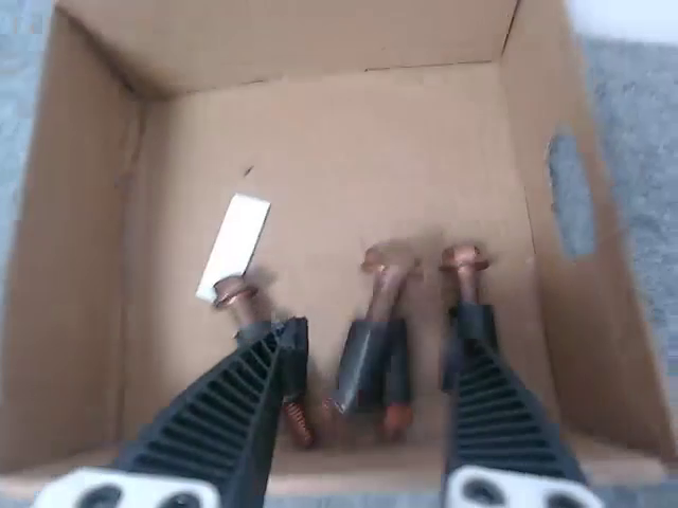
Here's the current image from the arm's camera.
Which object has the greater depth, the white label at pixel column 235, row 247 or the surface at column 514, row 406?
the white label at pixel column 235, row 247

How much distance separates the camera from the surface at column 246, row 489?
8.4cm

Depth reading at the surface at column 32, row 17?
24.9cm

